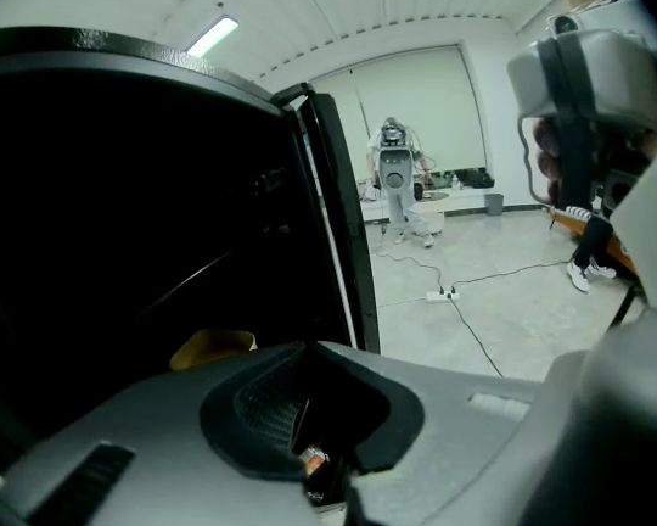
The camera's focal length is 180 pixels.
- How far into the scene is the point at 374,119, counting from the camera? [m] Roughly is fine.
- Roughly 2.3 m
- how far away is the point at 432,123 from the camera in this shot
[m] Roughly is fine.
- Roughly 2.2 m
- Could you estimate how far the point at 374,104 is from the camera? [m] Roughly is fine.
- Roughly 2.2 m
